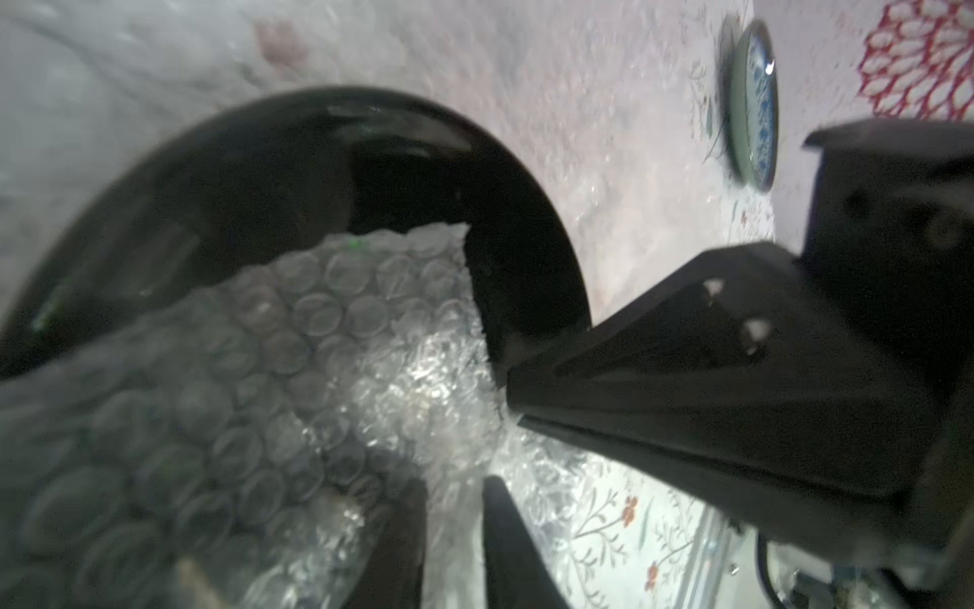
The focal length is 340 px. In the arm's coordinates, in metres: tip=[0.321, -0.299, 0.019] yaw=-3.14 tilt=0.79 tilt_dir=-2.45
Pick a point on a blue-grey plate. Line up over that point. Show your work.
Blue-grey plate: pixel (756, 70)
Where the gripper would land: (468, 491)
Error right in the image ≈ 0.366 m
Error up in the image ≈ 0.260 m
Image right, in the arm's axes = (cos(yaw), sin(yaw)) = (cos(-3.14), sin(-3.14)) = (-1.000, -0.002)
Image up, in the arm's axes = (-sin(yaw), cos(yaw)) = (0.002, -1.000)
Move = error right × image right + error up × image up = 0.366 × (-1.000, -0.002) + 0.260 × (0.002, -1.000) = (-0.365, -0.261) m
Goal = tip + move = (0.321, -0.299) + (-0.365, -0.261) = (-0.044, -0.560) m
Length of the move = √((-0.365)² + (-0.261)²) = 0.449 m
Already lined up (within 0.02 m)? 0.449 ≥ 0.02, so no
